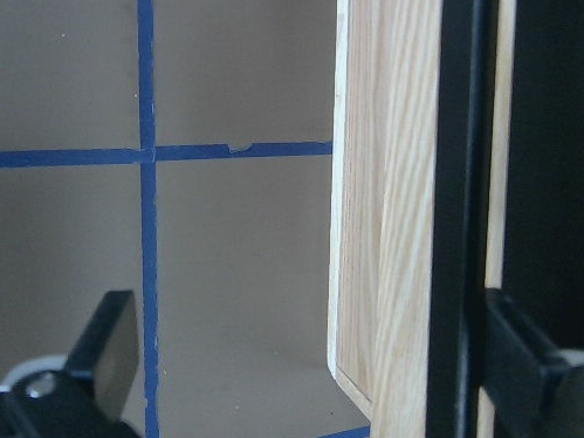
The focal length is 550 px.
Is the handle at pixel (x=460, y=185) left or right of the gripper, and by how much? From here, 37 mm right.
